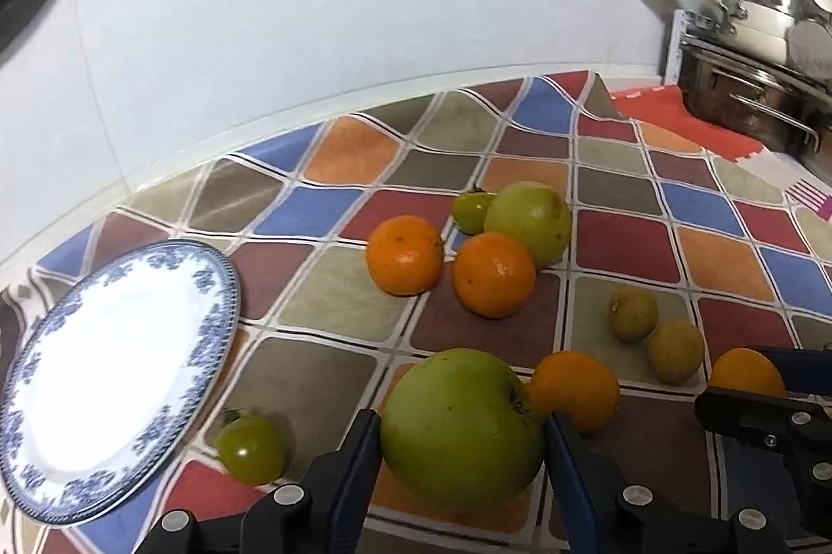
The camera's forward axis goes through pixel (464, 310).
Give the position of the green apple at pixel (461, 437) in the camera frame (x right, y down, z forward), in centimeters.
[0.0, 2.9, 9.3]
